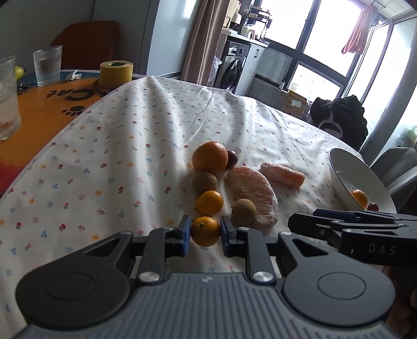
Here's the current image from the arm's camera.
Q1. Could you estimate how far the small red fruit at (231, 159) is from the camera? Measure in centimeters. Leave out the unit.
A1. 24.9

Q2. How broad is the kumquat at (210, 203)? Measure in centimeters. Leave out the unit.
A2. 2.9

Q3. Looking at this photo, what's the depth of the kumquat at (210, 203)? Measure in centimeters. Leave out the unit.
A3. 18.8

